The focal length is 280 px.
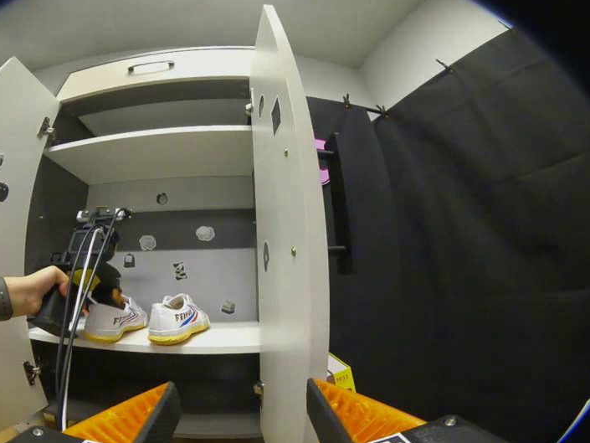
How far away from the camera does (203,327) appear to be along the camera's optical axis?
0.491 meters

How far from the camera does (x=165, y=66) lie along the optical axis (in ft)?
1.639

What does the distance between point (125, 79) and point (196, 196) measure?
423 mm

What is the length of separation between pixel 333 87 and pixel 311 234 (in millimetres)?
2089

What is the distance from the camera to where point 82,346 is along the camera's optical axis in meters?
0.323

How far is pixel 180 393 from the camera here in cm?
47.9

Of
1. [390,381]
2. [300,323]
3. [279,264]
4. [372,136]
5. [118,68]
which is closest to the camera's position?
[300,323]

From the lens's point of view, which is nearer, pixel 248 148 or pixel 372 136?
pixel 248 148

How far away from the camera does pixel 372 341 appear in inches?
34.90

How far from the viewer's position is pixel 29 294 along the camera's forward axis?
0.670 feet

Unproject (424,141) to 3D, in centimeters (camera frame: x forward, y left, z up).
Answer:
(100.4, -56.4, 39.7)

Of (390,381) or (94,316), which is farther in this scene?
(390,381)

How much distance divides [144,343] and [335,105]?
4.242 ft

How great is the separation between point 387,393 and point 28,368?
3.931ft

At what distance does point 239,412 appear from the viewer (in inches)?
16.40

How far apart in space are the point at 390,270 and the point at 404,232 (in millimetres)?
193

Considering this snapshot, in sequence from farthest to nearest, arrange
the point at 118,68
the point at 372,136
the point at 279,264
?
the point at 372,136 > the point at 118,68 > the point at 279,264

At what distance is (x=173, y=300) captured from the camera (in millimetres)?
463

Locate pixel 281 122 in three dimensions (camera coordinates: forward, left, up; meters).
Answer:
(0.254, 0.009, 0.113)

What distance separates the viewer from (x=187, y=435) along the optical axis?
302 mm

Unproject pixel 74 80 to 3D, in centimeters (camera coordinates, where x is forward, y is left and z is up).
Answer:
(42.9, 52.5, 46.3)

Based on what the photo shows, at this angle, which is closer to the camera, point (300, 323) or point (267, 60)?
point (300, 323)

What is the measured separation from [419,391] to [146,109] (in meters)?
1.437
